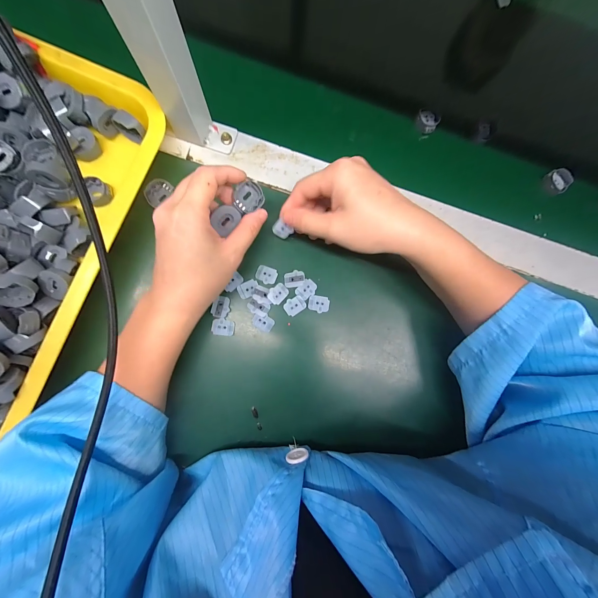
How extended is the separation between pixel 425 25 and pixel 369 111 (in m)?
1.10

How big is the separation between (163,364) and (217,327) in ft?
0.20

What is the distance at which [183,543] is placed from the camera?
18.6cm

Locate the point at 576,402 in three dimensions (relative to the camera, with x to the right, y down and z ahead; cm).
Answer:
(19.6, 7.3, 18.1)

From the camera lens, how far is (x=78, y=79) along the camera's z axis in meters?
0.24

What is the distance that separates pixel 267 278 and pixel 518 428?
9.96 inches

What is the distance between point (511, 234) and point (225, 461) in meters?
0.39

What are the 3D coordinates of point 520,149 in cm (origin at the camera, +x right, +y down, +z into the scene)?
(64.7, -43.8, 75.0)

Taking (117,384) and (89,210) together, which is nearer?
(89,210)

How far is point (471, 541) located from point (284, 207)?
26.6cm

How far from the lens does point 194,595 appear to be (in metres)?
0.17

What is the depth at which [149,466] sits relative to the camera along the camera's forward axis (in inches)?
8.35

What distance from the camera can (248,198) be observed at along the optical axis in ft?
0.78

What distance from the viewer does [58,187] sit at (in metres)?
0.24

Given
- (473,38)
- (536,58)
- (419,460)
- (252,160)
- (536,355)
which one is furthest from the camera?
(473,38)

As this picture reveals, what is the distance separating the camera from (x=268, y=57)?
1.938ft

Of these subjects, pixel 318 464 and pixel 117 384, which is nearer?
pixel 117 384

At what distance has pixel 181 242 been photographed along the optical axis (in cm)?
19.1

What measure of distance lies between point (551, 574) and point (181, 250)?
266mm

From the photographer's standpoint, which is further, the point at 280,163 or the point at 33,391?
the point at 280,163

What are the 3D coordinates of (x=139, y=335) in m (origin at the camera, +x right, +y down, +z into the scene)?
(-0.124, 0.028, 0.200)

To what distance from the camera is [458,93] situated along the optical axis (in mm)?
865

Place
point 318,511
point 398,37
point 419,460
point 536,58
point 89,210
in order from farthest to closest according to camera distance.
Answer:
1. point 398,37
2. point 536,58
3. point 419,460
4. point 318,511
5. point 89,210
